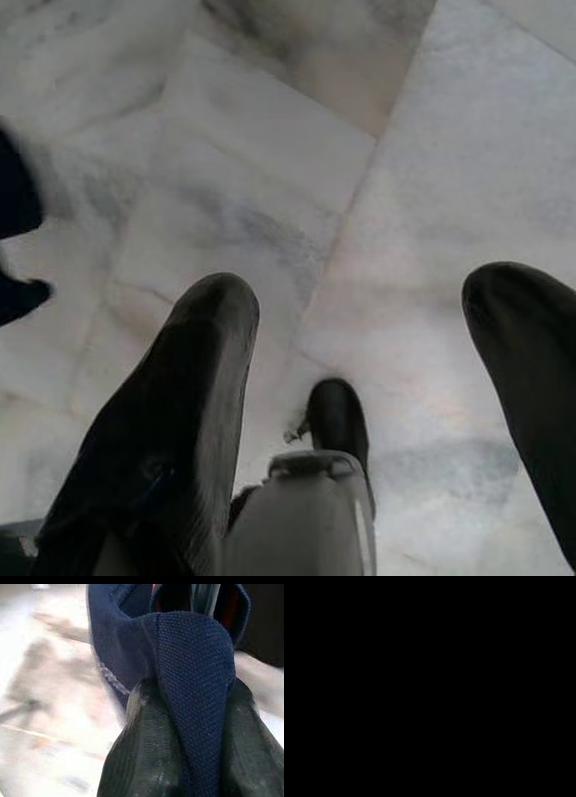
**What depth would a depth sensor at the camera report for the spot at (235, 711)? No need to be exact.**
6cm.

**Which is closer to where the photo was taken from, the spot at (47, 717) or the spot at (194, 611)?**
The spot at (194, 611).

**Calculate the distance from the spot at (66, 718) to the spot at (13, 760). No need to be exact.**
17cm.

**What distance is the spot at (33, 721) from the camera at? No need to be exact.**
86cm.

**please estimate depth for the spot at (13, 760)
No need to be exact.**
81cm.

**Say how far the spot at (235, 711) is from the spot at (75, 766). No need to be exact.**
77cm.

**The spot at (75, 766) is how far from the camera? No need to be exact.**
79cm.

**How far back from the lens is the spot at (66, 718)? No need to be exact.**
85cm.

